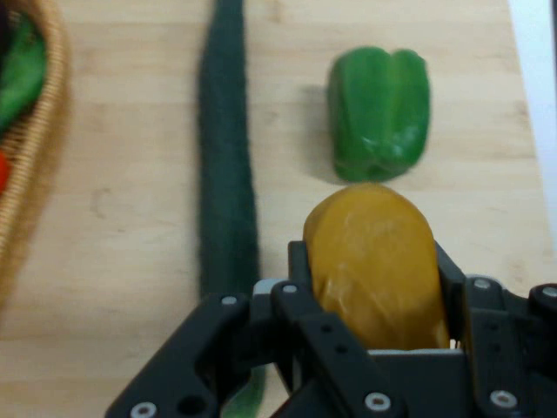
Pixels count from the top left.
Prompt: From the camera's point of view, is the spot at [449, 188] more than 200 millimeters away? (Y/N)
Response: Y.

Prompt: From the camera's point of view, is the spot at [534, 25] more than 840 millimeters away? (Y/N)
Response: N.

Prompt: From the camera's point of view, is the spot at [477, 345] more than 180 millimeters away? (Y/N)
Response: N.

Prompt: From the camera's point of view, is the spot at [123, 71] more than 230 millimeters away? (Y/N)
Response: Y.

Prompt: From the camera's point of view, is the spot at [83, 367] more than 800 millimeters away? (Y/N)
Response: N.

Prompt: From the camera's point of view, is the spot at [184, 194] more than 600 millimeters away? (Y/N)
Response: N.

